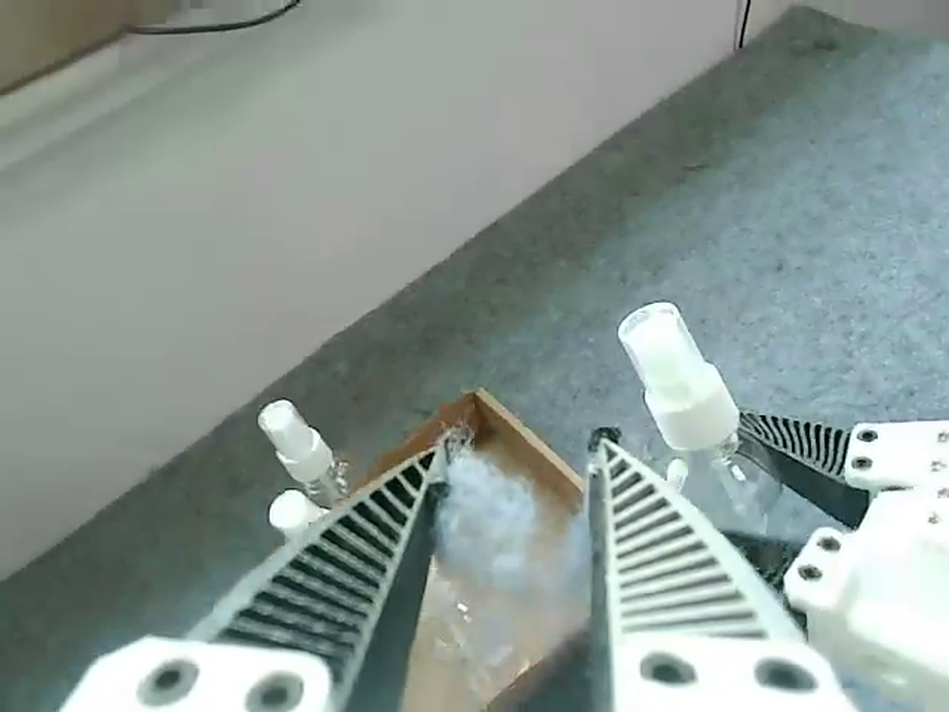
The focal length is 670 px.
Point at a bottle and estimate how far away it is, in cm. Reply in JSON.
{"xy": [304, 453], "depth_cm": 32.5}
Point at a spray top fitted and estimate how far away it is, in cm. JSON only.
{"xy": [690, 404], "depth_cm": 19.0}
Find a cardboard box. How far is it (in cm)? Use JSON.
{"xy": [439, 683], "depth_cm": 35.5}
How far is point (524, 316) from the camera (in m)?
0.507
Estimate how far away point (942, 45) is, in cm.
55.8
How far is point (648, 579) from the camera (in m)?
0.093
